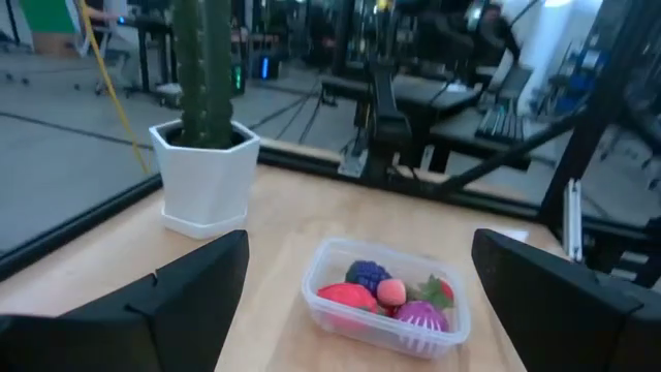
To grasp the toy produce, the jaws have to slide right.
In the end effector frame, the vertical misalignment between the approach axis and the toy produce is 17.6 cm down.
